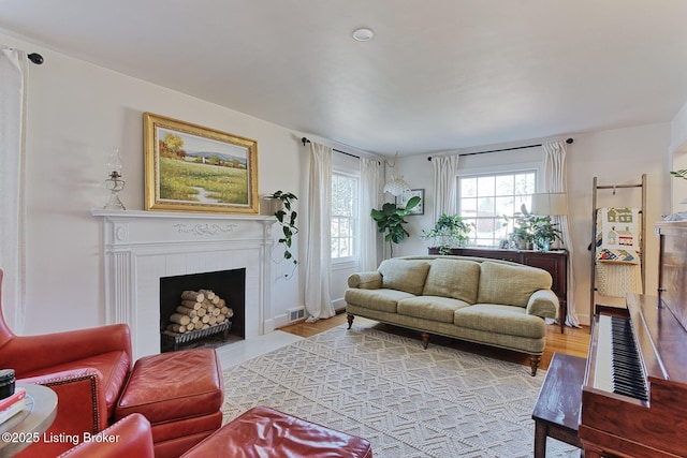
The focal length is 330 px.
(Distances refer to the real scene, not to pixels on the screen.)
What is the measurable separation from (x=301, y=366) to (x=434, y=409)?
48.1 inches

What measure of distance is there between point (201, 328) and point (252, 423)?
2282mm

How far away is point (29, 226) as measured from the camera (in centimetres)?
226

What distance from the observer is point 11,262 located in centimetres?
210

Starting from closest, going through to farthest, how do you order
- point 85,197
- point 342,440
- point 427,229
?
point 342,440 → point 85,197 → point 427,229

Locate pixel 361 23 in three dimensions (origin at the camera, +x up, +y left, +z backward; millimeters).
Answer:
(1242, -107, -1970)

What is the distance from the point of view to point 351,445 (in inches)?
48.5

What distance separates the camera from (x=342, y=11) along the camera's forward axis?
6.10 ft

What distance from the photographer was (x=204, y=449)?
1186 mm

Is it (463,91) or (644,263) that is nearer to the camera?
(463,91)

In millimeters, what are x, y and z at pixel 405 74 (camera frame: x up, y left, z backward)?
(1244, -497, -2629)

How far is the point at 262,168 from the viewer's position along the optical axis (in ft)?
12.7

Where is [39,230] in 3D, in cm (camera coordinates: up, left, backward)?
(-1, 214, -230)

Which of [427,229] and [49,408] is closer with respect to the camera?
[49,408]

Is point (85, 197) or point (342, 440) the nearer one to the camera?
point (342, 440)

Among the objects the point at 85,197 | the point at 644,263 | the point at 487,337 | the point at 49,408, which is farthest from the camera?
the point at 644,263

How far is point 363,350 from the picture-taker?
3320mm

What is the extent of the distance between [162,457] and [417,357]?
7.32ft

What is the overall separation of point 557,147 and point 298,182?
345cm

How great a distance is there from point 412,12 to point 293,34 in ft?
2.47

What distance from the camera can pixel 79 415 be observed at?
4.47 feet

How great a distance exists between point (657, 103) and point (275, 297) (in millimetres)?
4532

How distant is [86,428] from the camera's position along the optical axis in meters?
1.37
